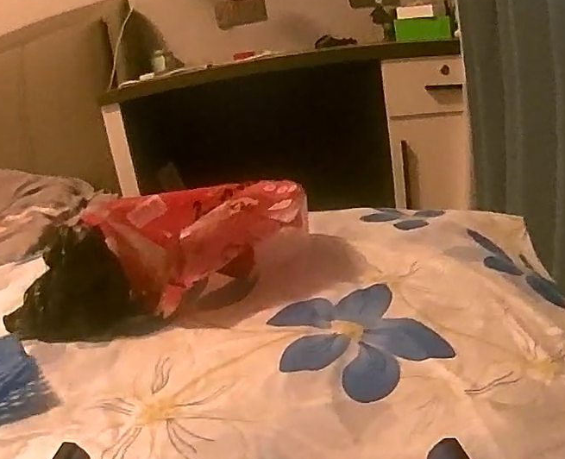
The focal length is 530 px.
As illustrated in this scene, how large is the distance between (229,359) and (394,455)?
0.337 feet

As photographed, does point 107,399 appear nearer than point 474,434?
No

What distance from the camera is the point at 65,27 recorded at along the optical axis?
1.62 meters

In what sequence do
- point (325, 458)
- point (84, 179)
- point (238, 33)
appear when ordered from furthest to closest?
point (238, 33), point (84, 179), point (325, 458)

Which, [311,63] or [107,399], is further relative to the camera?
[311,63]

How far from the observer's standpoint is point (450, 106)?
4.231 feet

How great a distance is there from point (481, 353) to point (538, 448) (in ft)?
0.24

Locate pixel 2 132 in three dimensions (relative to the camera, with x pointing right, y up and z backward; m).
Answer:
(-0.928, 0.358, -1.606)

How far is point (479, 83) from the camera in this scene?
1.15m

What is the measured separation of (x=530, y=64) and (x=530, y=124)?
0.12m

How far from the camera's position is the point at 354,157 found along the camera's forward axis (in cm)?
151.9

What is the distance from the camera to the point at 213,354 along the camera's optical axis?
0.898 ft

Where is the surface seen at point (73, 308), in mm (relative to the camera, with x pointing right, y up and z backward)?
(-132, -47, -317)

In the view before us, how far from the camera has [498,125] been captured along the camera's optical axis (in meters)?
1.10

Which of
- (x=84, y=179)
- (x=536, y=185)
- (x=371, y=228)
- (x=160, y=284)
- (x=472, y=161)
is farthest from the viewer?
(x=84, y=179)

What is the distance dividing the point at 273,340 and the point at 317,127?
53.25 inches

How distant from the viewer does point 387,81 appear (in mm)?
1295

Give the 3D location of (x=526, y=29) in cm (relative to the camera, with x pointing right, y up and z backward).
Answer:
(44.3, 38.0, -86.1)

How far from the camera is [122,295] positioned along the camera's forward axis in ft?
1.09

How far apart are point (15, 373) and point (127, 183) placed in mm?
1185

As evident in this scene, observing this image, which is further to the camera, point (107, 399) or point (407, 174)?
point (407, 174)

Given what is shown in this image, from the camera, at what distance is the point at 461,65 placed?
125.5 cm

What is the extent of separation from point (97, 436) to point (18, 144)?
164.3 centimetres
